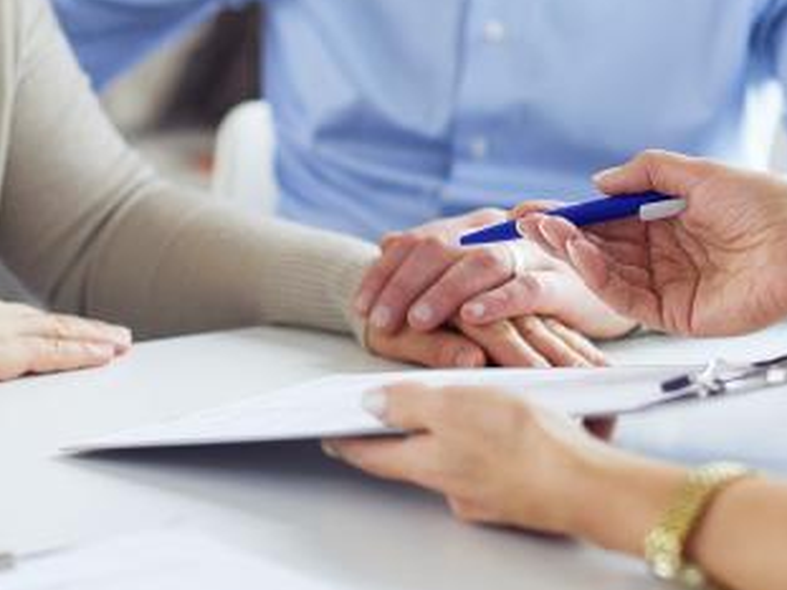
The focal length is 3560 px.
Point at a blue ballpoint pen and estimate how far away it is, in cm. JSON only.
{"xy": [588, 216], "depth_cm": 184.1}
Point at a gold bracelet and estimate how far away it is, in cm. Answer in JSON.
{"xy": [684, 527], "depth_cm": 138.9}
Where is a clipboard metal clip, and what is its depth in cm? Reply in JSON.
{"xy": [755, 376], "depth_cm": 172.0}
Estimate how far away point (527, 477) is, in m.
1.47
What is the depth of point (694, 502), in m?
1.39
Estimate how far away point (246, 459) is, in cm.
164.5
